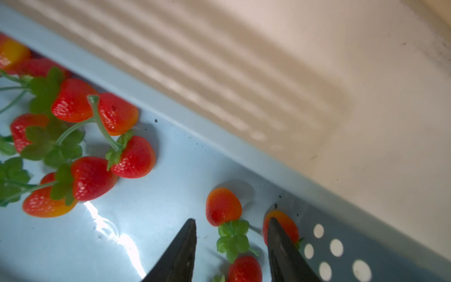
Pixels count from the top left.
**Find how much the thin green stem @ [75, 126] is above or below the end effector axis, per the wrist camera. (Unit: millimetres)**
up by 45

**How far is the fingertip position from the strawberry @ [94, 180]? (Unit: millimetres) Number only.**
98

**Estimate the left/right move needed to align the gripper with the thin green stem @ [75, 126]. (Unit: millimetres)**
left by 110

